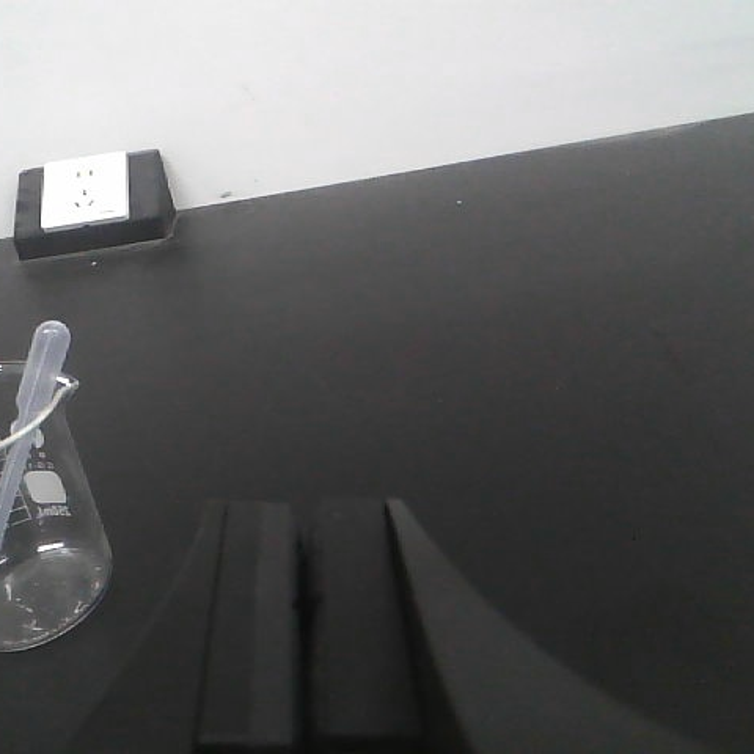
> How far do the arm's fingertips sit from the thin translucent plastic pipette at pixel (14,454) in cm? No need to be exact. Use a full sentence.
From the end effector fingertips to the thin translucent plastic pipette at pixel (14,454) it is 20 centimetres.
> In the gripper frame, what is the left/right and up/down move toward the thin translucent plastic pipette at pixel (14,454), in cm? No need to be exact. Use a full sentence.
Aligning the claw with the thin translucent plastic pipette at pixel (14,454) in the gripper's frame takes 10 centimetres left and 7 centimetres down.
